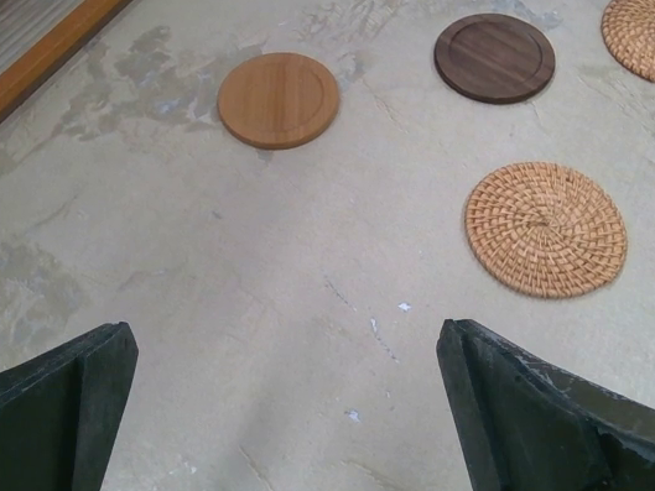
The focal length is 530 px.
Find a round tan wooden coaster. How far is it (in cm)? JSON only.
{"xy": [276, 97], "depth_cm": 39.5}
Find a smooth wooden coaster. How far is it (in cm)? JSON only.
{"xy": [495, 57], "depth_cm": 40.2}
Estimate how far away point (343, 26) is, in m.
0.432
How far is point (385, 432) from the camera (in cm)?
28.9
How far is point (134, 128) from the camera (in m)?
0.394
